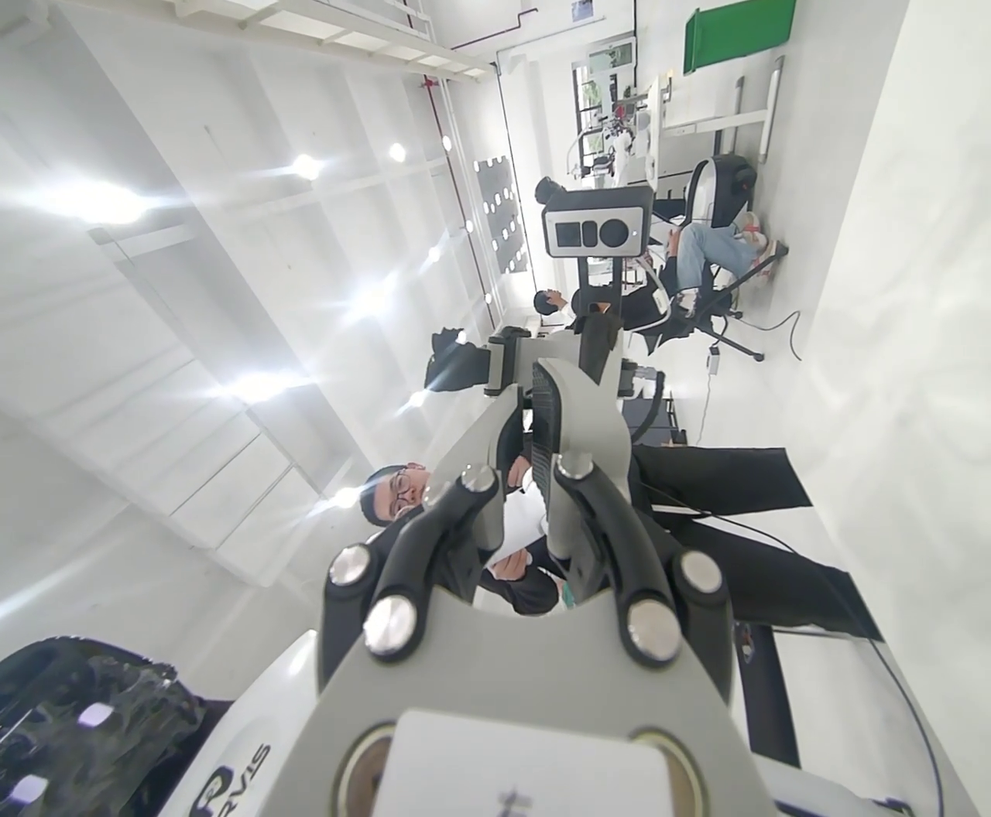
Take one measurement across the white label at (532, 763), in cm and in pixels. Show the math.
Actual size: about 3.6 cm
Endpoints: (387, 763), (665, 763)
Size in the image = 665 - 387 = 278 px
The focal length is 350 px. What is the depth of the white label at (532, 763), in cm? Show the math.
Distance = focal length * actual size / size in the image = 350 * 3.6 / 278 = 4.5 cm
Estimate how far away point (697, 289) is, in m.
2.22
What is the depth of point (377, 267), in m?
3.80
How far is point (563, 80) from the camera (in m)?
4.95
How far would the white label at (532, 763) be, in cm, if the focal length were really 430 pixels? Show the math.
Distance = focal length * actual size / size in the image = 430 * 3.6 / 278 = 5.6 cm
